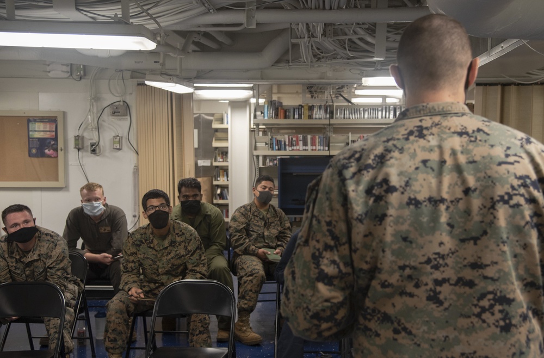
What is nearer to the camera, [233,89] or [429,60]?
[429,60]

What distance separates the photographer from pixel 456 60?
3.45 feet

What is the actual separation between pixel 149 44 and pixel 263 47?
3.81m

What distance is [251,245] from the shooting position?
4449 millimetres

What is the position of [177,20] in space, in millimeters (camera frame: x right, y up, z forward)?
(-832, 1385, 4211)

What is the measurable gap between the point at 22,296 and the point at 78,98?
4.41m

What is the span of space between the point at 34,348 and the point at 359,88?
486 centimetres

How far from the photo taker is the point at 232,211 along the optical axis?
8.15 m

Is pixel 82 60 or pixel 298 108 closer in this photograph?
pixel 82 60

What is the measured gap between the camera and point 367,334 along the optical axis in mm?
1072

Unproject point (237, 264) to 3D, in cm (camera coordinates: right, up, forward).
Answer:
(-32, -79, 441)

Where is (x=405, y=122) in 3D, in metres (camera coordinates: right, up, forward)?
(0.30, 0.13, 1.07)

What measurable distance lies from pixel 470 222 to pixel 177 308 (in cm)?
236

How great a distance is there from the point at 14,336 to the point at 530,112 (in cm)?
658

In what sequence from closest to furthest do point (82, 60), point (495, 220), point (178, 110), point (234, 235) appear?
point (495, 220)
point (234, 235)
point (82, 60)
point (178, 110)

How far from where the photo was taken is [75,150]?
6.89 meters

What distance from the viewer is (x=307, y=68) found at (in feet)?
22.8

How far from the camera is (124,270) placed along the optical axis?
143 inches

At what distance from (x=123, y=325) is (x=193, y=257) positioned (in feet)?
2.28

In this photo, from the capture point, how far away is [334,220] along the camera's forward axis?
3.43 feet

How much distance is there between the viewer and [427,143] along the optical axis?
102cm

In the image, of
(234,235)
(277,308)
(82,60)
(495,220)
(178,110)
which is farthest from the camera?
(178,110)

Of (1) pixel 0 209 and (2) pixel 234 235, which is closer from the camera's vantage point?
(2) pixel 234 235
